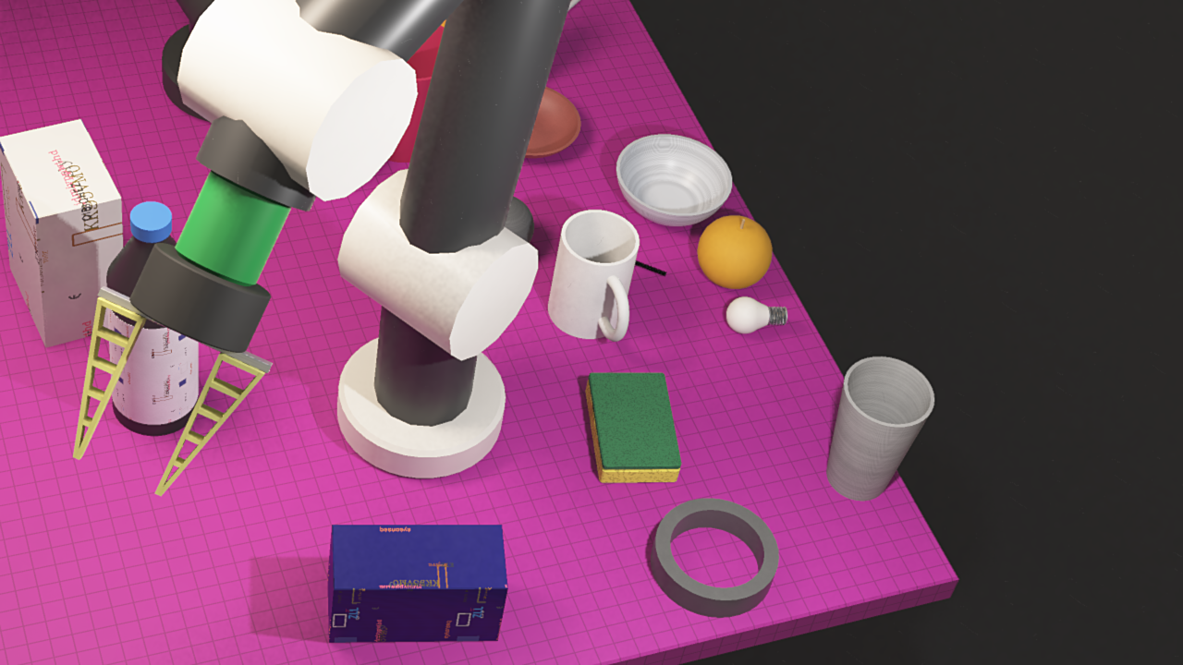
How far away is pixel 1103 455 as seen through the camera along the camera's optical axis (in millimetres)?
2959

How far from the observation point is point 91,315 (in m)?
1.689

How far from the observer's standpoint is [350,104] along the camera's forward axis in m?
1.272

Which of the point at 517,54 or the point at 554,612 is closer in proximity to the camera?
the point at 517,54

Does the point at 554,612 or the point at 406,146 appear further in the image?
the point at 406,146

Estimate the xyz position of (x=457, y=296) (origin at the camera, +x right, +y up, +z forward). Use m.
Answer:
(-0.099, 0.026, 1.502)

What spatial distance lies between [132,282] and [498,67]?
0.336 metres

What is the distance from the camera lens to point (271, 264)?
5.874ft

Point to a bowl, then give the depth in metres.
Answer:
(673, 179), 1.929 metres

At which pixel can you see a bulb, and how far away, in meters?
(753,315), 1.793 meters

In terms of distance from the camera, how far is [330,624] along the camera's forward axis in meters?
1.522

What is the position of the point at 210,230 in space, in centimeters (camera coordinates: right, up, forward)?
(-24.3, 6.5, 130.3)

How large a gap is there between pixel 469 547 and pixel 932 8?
7.607ft

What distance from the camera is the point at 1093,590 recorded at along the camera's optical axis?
2.790 m

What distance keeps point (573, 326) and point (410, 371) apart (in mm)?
218

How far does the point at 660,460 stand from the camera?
5.488 ft

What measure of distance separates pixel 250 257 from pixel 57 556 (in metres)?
0.378

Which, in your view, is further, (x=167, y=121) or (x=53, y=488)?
(x=167, y=121)

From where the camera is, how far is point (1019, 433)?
2964 mm
